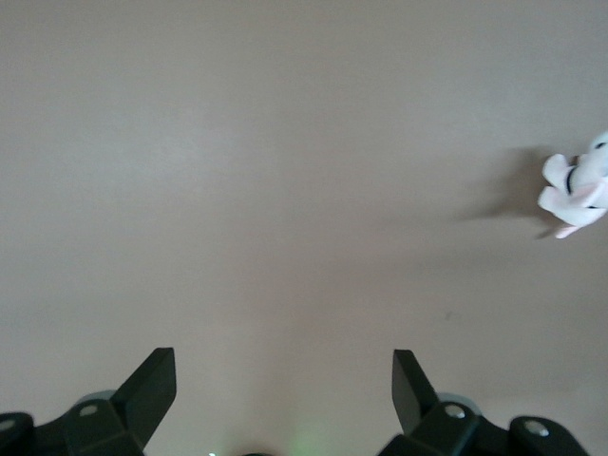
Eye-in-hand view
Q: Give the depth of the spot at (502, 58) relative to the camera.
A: 598 millimetres.
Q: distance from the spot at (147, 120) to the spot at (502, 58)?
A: 594 millimetres.
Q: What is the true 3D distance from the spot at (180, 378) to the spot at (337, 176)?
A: 474 millimetres.
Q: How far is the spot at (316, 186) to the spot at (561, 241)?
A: 444 millimetres.
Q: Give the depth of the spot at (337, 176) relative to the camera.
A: 628 millimetres.
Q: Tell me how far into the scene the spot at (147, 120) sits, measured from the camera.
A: 611 millimetres.
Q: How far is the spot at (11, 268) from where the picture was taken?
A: 651 millimetres.
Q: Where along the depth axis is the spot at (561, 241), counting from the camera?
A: 645 millimetres.
